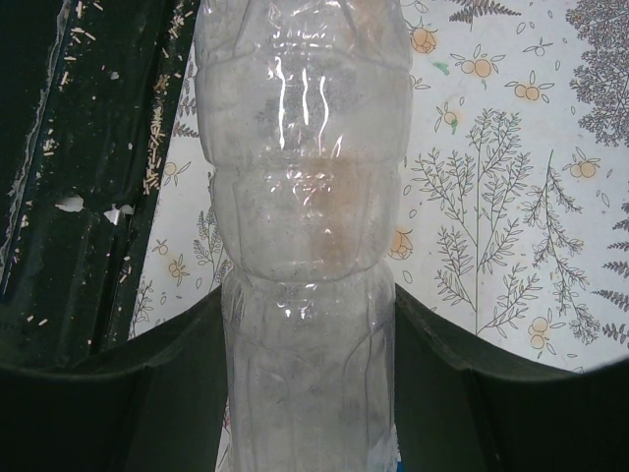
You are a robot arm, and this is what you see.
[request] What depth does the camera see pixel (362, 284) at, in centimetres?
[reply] 9.6 cm
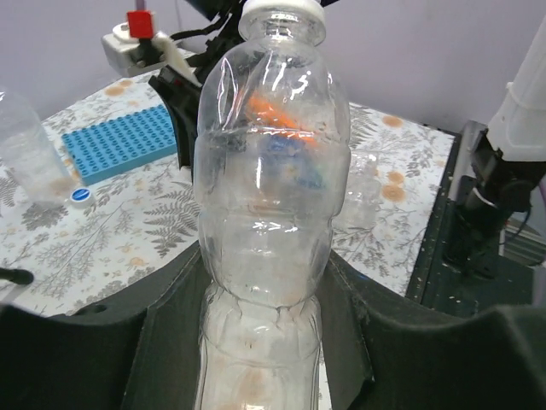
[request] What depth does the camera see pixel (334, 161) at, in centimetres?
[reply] 10.8 cm
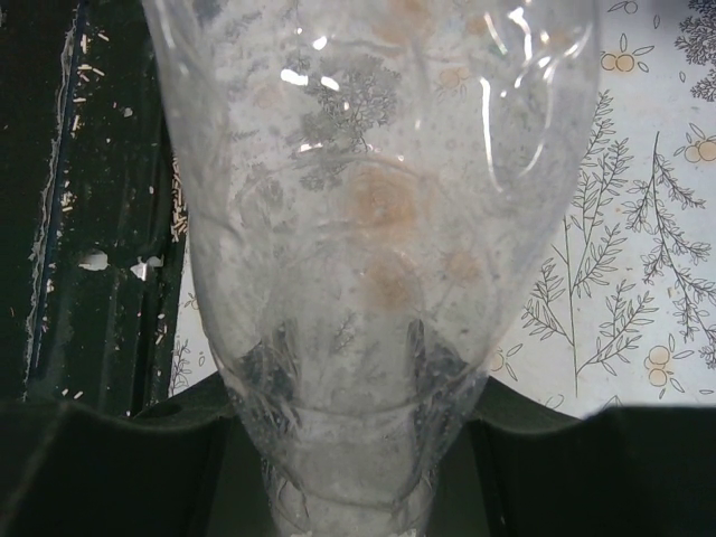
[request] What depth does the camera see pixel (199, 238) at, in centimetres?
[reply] 24.1 cm
